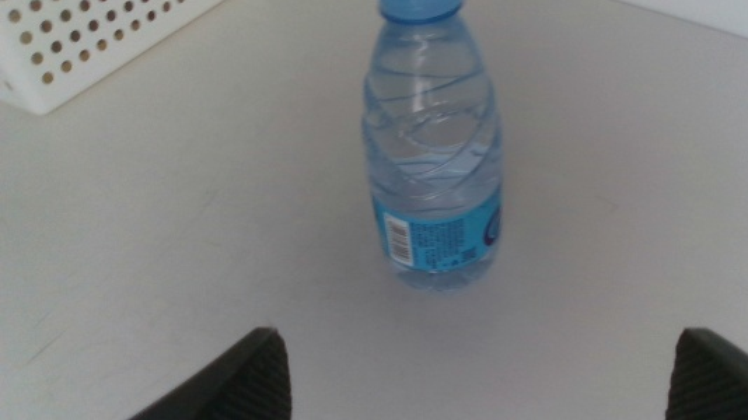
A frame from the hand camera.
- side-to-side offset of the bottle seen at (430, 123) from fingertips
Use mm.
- Left 13 millimeters.
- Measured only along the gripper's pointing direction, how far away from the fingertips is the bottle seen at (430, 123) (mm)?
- 154 millimeters.
